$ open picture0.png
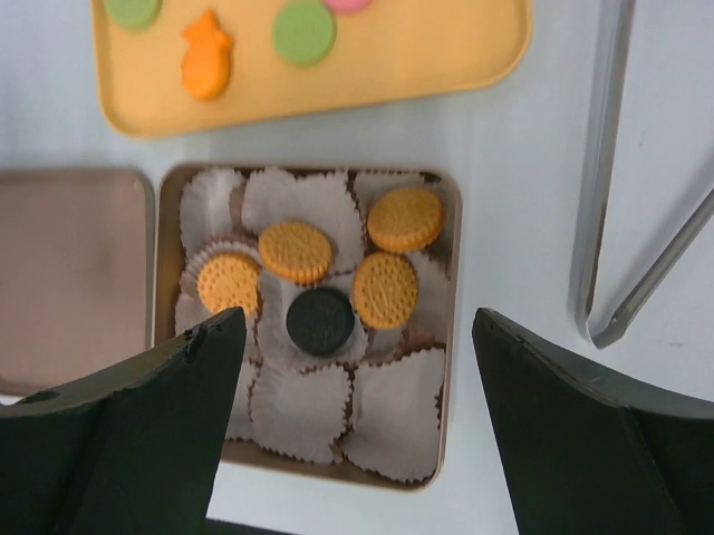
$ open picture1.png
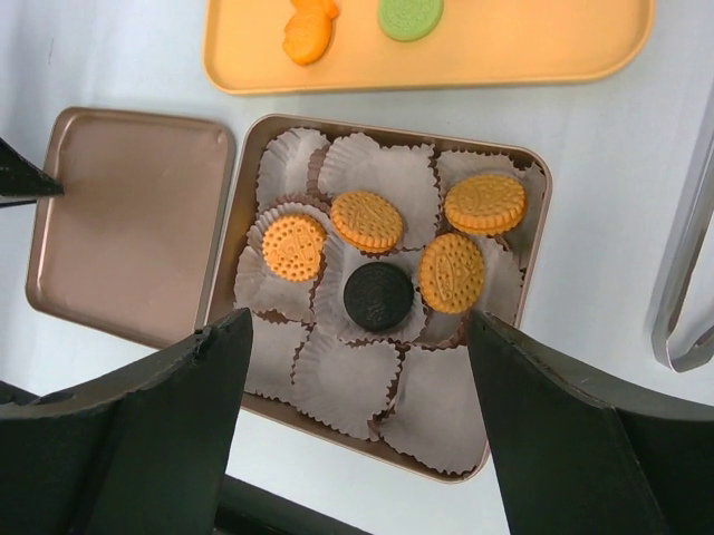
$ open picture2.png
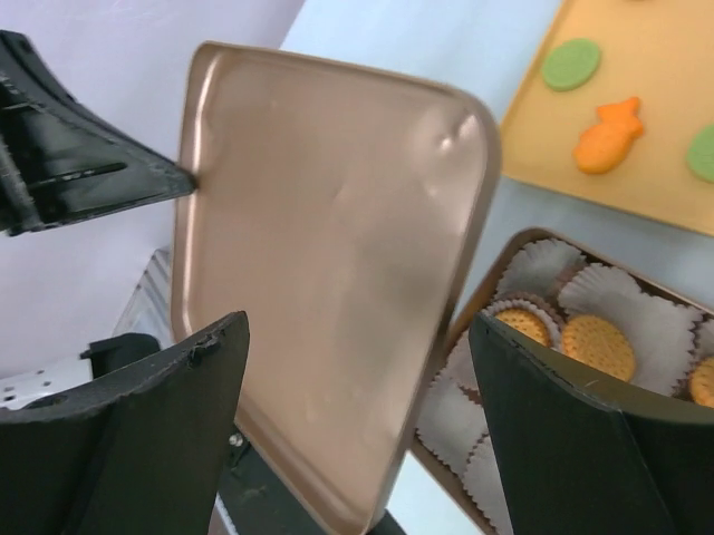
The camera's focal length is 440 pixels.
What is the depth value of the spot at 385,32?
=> 51.4cm
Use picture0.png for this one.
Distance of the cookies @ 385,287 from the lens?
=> 26.8cm
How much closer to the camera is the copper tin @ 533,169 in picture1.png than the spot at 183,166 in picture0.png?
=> 3.8cm
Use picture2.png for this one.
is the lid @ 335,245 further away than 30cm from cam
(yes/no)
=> no
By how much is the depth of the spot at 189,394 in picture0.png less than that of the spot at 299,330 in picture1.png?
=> 18.2cm
